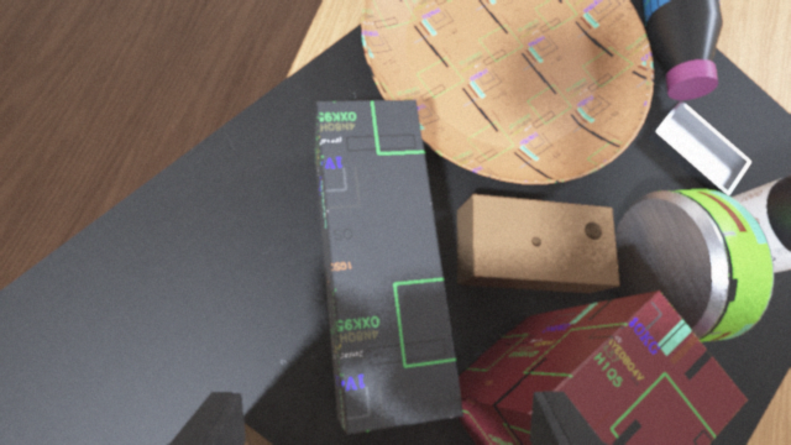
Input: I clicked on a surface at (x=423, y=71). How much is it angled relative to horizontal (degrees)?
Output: 0
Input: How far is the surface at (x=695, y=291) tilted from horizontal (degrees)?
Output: 90
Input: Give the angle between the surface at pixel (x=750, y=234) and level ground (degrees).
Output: 10
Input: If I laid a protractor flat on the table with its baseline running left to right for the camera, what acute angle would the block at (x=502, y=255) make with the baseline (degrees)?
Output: 2
